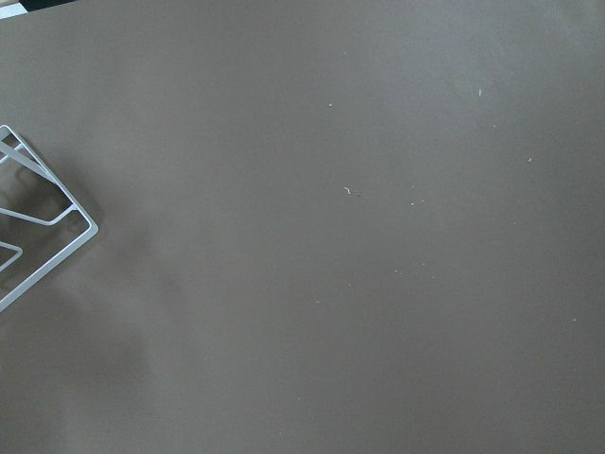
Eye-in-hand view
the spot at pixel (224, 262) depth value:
391 mm
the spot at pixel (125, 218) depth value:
398 mm
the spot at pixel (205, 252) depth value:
393 mm
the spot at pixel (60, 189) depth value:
398 mm
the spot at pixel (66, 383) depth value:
366 mm
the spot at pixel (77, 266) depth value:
388 mm
